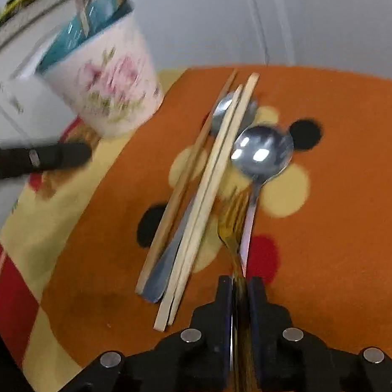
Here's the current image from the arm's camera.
Operator: the spoons located at (261,152) or pixel (368,73) nearer to camera
Robot: The spoons located at (261,152)
Operator: Please compare pixel (110,298) and pixel (295,235) and say which is nearer to the camera.
Robot: Pixel (295,235)
Operator: Is the distance from the camera to the gold fork located at (232,223) greater than the distance to pixel (15,256)?
Robot: No
